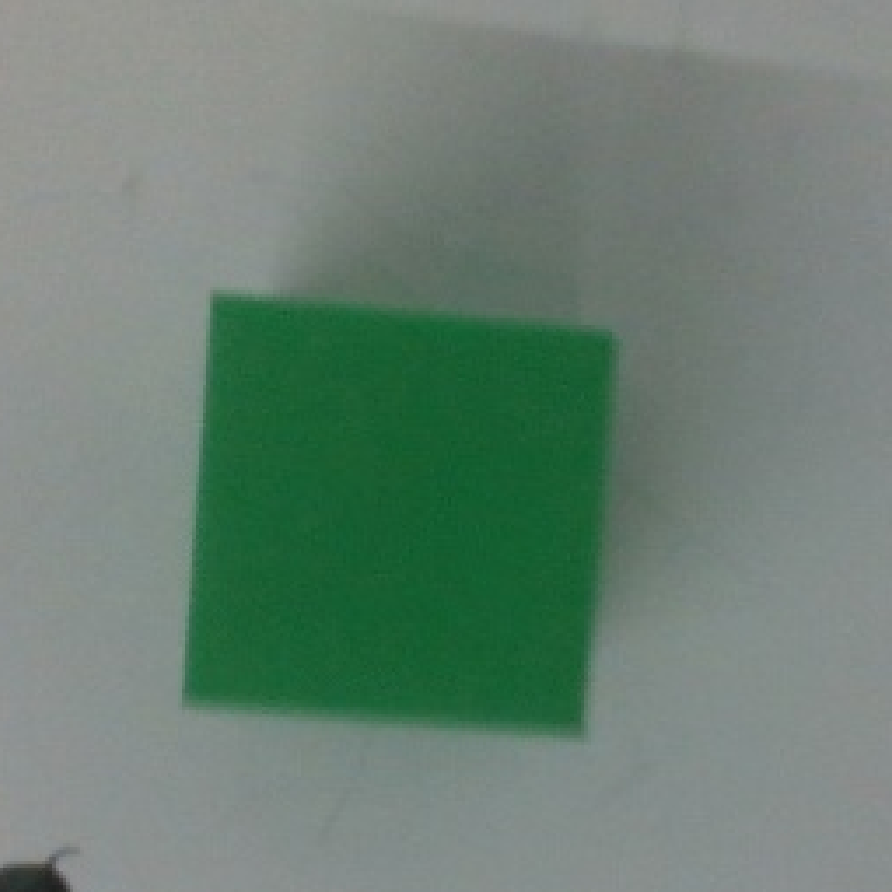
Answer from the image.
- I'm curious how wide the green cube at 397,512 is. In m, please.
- 0.049 meters
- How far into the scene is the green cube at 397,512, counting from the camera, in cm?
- 19.1 centimeters
